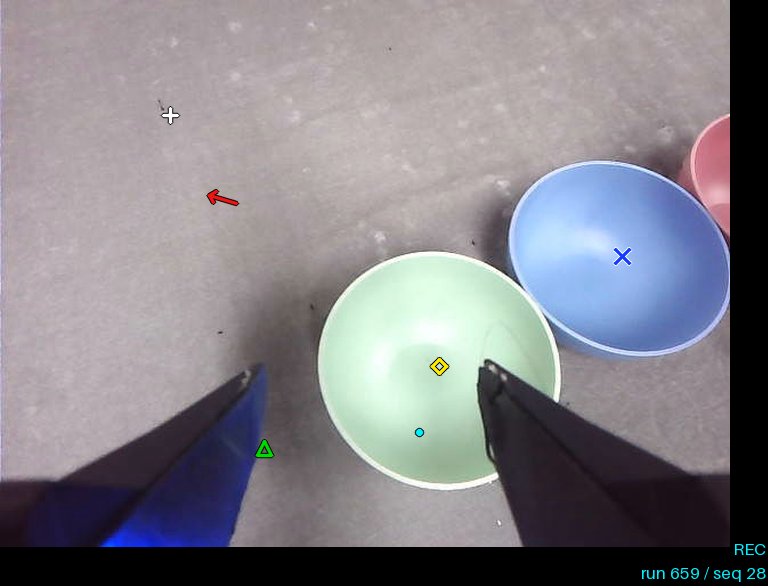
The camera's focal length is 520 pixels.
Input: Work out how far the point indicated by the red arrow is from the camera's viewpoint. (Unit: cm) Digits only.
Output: 47.5
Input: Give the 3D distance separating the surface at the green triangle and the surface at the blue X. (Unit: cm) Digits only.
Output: 32.0
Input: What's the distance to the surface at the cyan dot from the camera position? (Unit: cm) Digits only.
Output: 36.1
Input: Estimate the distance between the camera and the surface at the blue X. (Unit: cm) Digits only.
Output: 42.7
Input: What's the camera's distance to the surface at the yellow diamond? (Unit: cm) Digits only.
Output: 39.2
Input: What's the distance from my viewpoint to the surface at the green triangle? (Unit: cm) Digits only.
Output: 37.7
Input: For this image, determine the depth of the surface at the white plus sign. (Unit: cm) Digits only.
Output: 51.9
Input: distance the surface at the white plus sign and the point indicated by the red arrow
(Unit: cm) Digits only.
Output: 11.0
